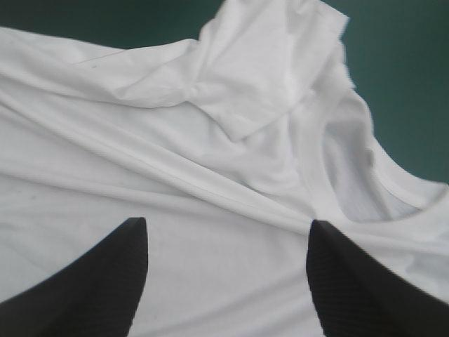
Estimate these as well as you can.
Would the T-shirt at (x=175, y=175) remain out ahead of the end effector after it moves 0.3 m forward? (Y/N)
N
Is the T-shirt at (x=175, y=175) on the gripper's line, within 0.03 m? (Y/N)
N
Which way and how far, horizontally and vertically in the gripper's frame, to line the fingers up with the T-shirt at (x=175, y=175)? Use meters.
0.048 m left, 0.066 m down
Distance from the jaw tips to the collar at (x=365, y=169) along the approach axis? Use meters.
0.202 m
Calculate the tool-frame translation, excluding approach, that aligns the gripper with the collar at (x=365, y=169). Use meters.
0.133 m right, 0.060 m down
